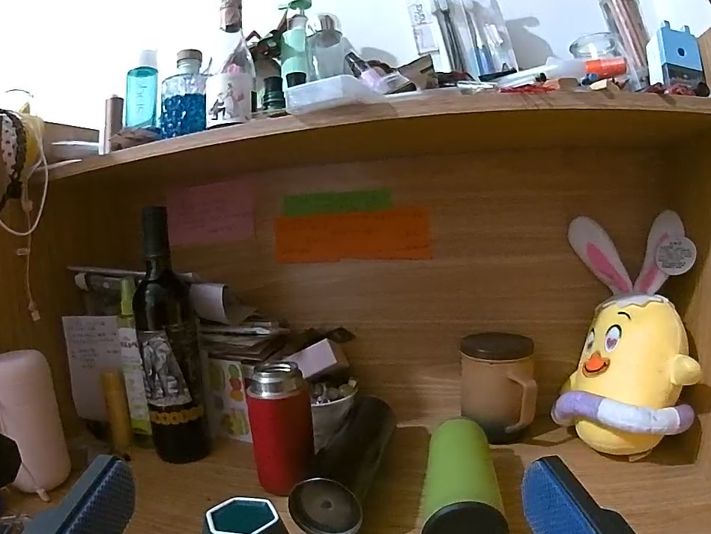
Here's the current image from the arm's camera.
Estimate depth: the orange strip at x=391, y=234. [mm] 583
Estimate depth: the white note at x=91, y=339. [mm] 554
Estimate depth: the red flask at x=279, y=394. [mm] 421
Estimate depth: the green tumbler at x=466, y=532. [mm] 298
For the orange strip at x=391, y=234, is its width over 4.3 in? no
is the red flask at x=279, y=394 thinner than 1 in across no
